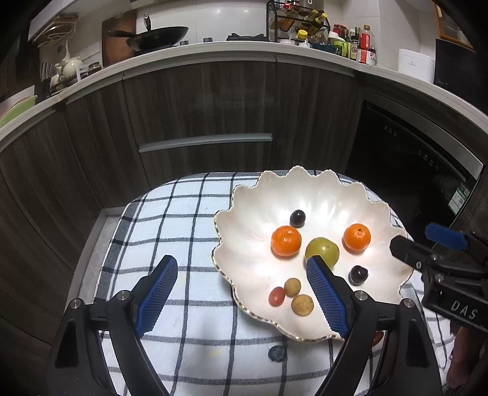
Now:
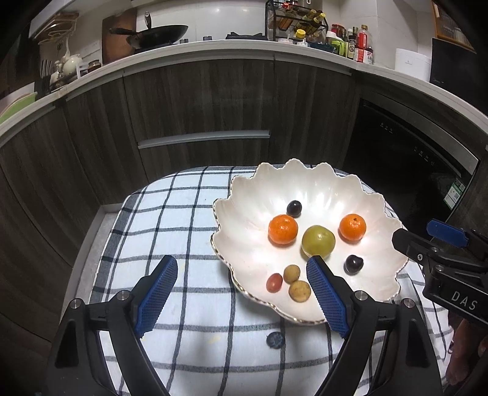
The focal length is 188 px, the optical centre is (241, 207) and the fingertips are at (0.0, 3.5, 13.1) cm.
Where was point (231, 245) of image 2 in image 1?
[232, 257]
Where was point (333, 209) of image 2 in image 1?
[337, 218]
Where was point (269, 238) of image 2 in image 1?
[271, 250]
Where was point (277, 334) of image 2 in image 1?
[279, 348]
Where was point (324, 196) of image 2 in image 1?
[328, 204]
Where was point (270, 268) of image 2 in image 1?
[272, 281]
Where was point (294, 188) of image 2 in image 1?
[298, 196]
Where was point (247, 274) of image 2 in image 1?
[249, 288]
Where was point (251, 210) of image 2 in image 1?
[253, 221]
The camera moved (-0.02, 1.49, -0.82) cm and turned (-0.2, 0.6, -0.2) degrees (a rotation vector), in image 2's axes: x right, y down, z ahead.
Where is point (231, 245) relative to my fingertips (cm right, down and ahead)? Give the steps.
Match in image 1: (232, 257)
Lens distortion: too large to triangulate
Depth by eye ~ 23.7 cm
Right of the camera = (x - centre x) * depth / focal length = (231 - 241) * 23.7 / 188 = -1.3 cm
Down from the camera = (y - centre y) * depth / focal length = (245 - 207) * 23.7 / 188 = 4.8 cm
Offset = (right, down, depth) - fingertips = (-1.3, 4.8, 23.7) - (0.0, 3.5, 13.1) = (-1.3, 1.3, 10.6) cm
Between the fingers? no
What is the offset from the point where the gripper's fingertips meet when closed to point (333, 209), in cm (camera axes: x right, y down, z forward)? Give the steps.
Match in image 1: (337, 218)
Lens distortion: small
With the camera's turn undone = (337, 218) rotated by (0.2, -0.6, 0.2) degrees = (334, 218)
Parallax in y = 218 - 209 = 9 px, too small to triangulate
Depth by eye ~ 31.2 cm
Right of the camera ~ 16.6 cm
Down from the camera ~ 0.4 cm
Offset = (right, down, depth) - fingertips = (16.6, 0.4, 31.2) - (0.0, 3.5, 13.1) = (16.6, -3.1, 18.1) cm
Between the fingers? no
